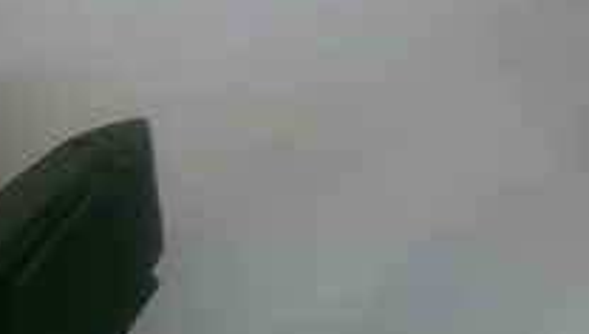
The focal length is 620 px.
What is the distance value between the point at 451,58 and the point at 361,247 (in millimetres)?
108

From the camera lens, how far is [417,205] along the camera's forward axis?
22.8 cm

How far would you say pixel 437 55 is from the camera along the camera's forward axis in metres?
0.278

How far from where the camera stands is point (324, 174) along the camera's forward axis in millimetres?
243

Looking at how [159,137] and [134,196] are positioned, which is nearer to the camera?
[134,196]

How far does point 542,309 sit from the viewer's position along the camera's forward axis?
196 millimetres

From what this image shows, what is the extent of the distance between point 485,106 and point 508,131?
17mm

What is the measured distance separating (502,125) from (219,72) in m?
0.130

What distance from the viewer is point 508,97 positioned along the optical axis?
0.840ft

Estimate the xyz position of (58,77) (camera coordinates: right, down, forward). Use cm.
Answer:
(-10.9, -4.2, 29.9)

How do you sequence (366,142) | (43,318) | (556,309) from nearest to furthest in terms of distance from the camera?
(43,318), (556,309), (366,142)

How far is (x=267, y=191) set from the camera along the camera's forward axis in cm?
24.1

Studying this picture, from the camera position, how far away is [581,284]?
0.654 feet

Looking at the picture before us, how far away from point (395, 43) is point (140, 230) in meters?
0.219

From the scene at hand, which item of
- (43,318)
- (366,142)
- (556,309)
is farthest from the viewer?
(366,142)

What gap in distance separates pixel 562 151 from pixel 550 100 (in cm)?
2.8

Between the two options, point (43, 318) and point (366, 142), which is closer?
point (43, 318)

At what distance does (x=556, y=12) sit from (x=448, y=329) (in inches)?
6.95

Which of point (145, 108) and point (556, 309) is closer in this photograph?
point (556, 309)

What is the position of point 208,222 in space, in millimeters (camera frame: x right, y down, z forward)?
(-31, 20, 236)

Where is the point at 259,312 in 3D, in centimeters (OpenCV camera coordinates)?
(-1.1, 4.7, 21.0)

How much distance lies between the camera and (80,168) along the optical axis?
82mm

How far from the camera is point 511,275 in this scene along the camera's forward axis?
20.5 cm
